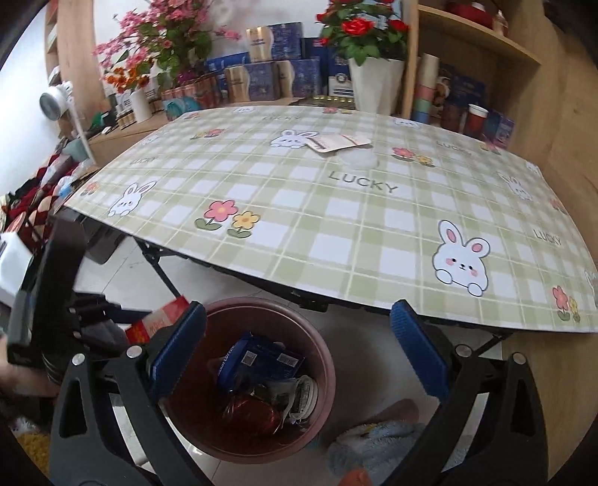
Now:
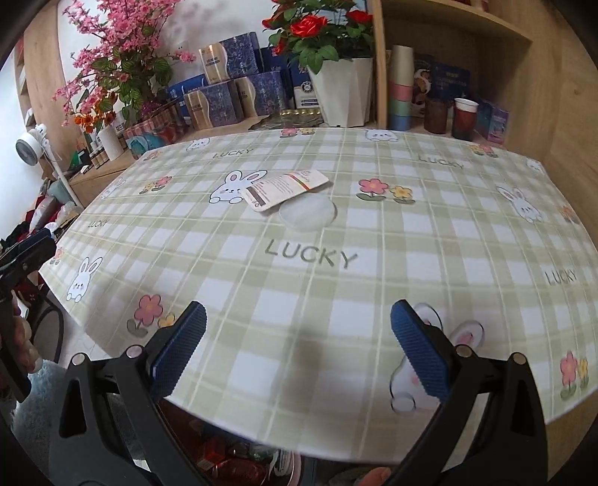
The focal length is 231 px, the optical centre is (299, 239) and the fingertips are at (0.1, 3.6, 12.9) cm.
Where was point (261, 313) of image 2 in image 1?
[332, 210]
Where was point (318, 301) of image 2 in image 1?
[374, 207]
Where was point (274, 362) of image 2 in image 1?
[348, 240]
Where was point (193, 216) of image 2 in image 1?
[257, 153]
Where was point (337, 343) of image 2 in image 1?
[391, 231]
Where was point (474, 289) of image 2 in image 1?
[480, 221]
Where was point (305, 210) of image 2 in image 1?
[357, 157]
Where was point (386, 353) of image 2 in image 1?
[426, 242]
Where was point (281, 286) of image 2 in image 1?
[346, 197]
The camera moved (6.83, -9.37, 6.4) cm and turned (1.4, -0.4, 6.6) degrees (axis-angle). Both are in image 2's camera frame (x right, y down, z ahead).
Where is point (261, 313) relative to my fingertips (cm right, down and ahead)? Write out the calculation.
In image 1: (332, 210)
Lens distortion: small
Corrected for the turn = (332, 210) rotated by (-1.4, 0.4, -6.6) degrees = (330, 212)
Shift in y = 212 − 313 = -101 px
Pixels from centre = 212 − 239 = -27 px
Depth = (focal length × move down − pixels from centre × move ahead) / shift = (231 × (-9.37) − (-27) × 6.4) / (-101) = (-2164.47 − (-172.8)) / (-101) = -1991.67 / (-101) = 19.7 cm
Right of the camera ≈ -3.4 cm
Down from the camera ≈ 6.6 cm
From the fingertips = (right, down, depth) − fingertips = (-3.4, 6.6, 19.7) − (0.1, 3.6, 12.9) = (-3.5, 3.0, 6.8) cm
Between the fingers? no
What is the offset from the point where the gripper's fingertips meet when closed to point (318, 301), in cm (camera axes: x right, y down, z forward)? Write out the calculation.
In image 1: (374, 207)
Lens distortion: small
Corrected for the turn = (374, 207) rotated by (-1.4, 0.4, -6.6) degrees = (372, 204)
Shift in y = 204 − 301 = -97 px
Pixels from centre = 204 − 239 = -35 px
Depth = (focal length × move down − pixels from centre × move ahead) / shift = (231 × (-9.37) − (-35) × 6.4) / (-97) = (-2164.47 − (-224)) / (-97) = -1940.47 / (-97) = 20.0 cm
Right of the camera = (x − centre x) × depth / focal length = (318 − 299) × 20.0 / 231 = 1.6 cm
Down from the camera = (y − centre y) × depth / focal length = (301 − 239) × 20.0 / 231 = 5.4 cm
From the fingertips = (right, down, depth) − fingertips = (1.6, 5.4, 20.0) − (0.1, 3.6, 12.9) = (1.5, 1.8, 7.1) cm
Between the fingers? no
